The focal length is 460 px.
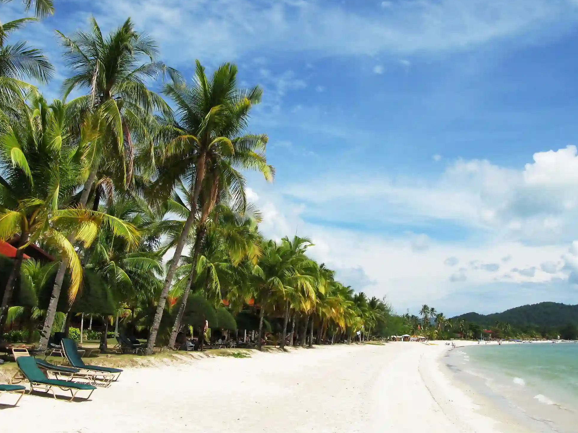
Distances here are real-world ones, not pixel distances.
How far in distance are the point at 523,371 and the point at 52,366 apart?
3316cm

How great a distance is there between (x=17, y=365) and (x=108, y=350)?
13.0m

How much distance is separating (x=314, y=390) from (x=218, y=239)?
44.6 feet

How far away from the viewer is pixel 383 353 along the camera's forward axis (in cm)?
4475

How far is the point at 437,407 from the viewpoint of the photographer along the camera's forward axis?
12.1 metres

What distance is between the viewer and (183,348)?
82.1 feet

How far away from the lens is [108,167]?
16.1 m

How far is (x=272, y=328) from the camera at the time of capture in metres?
40.0

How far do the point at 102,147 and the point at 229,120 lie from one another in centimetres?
555

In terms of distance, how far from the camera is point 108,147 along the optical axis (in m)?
14.5

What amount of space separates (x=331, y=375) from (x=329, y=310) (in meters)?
24.5

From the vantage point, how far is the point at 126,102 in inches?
604

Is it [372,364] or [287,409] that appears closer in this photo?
[287,409]

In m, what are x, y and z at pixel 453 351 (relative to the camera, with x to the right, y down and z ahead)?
(25.10, 20.63, 70.92)

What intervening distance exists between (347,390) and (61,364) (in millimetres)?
7674

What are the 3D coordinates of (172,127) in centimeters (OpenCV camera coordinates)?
(-439, -335, 1732)

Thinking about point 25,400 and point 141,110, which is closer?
point 25,400

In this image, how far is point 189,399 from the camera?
380 inches

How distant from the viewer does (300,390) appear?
12.6 m

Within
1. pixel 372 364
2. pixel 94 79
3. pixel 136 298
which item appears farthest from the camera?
pixel 372 364

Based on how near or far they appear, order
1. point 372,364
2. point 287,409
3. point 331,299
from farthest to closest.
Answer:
1. point 331,299
2. point 372,364
3. point 287,409

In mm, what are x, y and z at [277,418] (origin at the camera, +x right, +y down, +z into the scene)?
(-205, 3707, 8513)

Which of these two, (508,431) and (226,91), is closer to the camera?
(508,431)
